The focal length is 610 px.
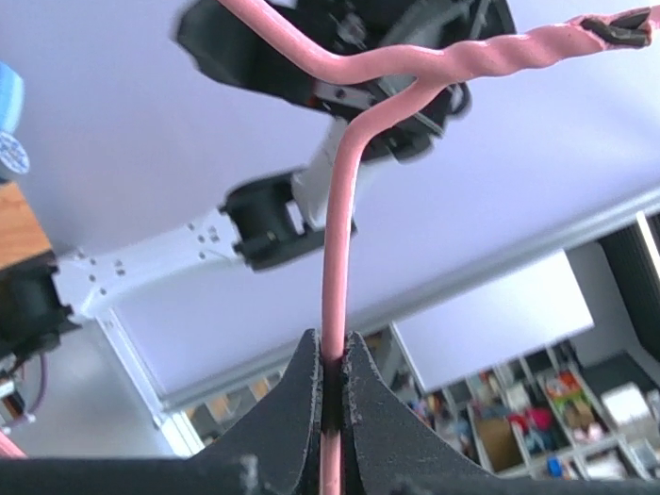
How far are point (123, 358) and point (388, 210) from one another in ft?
1.562

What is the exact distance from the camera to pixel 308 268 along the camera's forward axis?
3.127 feet

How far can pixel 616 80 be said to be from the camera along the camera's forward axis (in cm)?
85.2

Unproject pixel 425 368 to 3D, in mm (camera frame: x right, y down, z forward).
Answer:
(629, 794, 4003)

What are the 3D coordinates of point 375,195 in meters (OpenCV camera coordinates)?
(0.068, -0.077, 0.917)

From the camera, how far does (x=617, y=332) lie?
4863 millimetres

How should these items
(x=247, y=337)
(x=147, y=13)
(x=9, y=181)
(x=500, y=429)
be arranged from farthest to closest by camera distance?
(x=500, y=429) → (x=247, y=337) → (x=147, y=13) → (x=9, y=181)

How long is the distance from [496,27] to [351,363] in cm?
33.3

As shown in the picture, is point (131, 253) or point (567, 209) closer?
point (131, 253)

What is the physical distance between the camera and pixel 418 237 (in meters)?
0.926

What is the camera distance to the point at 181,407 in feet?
3.311

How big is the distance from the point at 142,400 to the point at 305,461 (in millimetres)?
971

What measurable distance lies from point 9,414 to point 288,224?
394mm

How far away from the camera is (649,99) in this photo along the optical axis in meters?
0.854

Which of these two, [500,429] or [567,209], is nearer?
[567,209]

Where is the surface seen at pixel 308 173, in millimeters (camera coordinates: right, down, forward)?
(-22, -75, 632)

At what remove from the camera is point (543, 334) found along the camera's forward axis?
3.862 m

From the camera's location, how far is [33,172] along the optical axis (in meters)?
0.963

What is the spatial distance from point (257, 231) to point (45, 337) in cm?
24.7

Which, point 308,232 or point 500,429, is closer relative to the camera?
point 308,232

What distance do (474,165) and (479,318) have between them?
311.9 centimetres

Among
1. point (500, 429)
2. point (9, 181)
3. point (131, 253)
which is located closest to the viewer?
point (131, 253)

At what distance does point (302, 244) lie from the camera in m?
0.668
